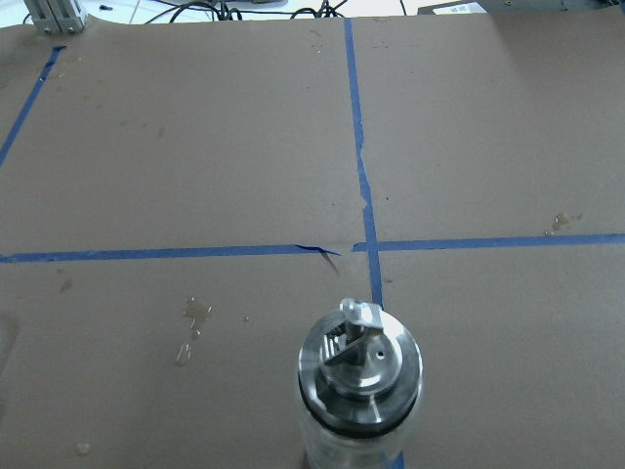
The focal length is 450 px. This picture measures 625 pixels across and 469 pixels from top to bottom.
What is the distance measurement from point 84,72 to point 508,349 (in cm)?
58.9

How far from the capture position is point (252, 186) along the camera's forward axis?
46.7 centimetres

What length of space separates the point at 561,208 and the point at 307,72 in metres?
0.338

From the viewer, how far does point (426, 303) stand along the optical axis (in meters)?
0.385

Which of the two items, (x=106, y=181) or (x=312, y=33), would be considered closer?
(x=106, y=181)

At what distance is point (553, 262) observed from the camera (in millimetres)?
407

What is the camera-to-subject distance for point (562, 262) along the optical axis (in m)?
0.407

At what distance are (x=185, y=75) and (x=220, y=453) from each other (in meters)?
0.454

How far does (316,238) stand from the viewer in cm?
42.6

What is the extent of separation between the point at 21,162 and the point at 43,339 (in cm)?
22.6

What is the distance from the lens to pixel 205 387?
1.135 ft

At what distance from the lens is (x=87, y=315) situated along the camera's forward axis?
1.257ft

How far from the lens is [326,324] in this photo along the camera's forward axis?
0.187 metres

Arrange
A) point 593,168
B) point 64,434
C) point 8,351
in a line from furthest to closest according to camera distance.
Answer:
point 593,168, point 8,351, point 64,434

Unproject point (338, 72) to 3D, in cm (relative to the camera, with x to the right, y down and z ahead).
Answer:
(3.2, -20.5, 57.7)

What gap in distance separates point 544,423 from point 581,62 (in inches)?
18.73

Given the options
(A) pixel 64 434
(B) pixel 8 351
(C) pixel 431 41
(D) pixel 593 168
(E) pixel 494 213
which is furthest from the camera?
(C) pixel 431 41

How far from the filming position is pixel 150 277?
1.325 ft

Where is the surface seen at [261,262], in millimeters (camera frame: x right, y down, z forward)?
(-48, 27, 412)

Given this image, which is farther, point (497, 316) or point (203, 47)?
point (203, 47)

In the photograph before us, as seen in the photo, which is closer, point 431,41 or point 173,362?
point 173,362

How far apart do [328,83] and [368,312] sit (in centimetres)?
46.2

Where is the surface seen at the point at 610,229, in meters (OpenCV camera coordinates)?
(0.282, -0.004, 0.428)
